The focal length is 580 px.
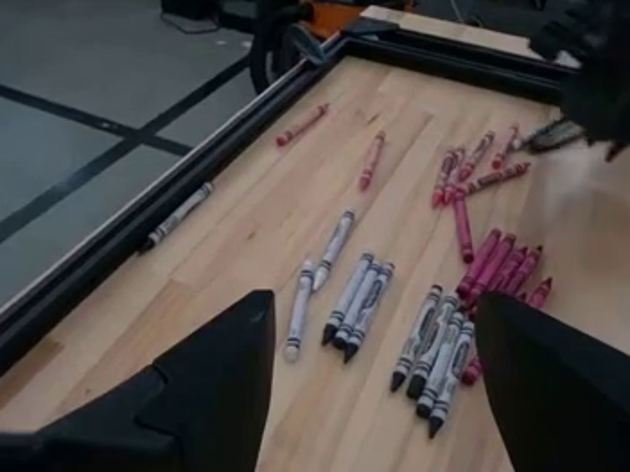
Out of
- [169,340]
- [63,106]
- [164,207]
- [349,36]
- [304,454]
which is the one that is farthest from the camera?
[63,106]

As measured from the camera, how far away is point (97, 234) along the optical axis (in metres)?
0.404

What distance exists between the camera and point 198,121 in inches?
87.50

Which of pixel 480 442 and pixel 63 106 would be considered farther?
pixel 63 106

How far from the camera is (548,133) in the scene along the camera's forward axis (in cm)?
57.2

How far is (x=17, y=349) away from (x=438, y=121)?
1.408 ft

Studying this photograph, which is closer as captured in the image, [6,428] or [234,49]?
[6,428]

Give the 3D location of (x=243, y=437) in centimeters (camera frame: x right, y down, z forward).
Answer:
(-1.0, 2.8, 8.2)

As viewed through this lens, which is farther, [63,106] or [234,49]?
[234,49]

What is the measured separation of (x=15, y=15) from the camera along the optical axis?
292.8cm

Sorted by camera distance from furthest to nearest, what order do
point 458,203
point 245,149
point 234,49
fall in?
1. point 234,49
2. point 245,149
3. point 458,203

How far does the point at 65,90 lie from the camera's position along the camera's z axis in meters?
2.348

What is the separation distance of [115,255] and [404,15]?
0.568m

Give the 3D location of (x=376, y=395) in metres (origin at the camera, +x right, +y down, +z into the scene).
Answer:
(0.036, 0.093, 0.339)

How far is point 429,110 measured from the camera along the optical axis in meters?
0.609

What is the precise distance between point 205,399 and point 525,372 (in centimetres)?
4.8

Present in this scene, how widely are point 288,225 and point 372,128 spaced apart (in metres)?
0.173

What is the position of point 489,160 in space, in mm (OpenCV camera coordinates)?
(164, -71, 540)

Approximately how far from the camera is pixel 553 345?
0.081 meters

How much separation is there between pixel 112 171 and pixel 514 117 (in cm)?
160.9

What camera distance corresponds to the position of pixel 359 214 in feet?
1.537

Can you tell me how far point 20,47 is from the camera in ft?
8.654

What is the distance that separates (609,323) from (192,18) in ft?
9.776
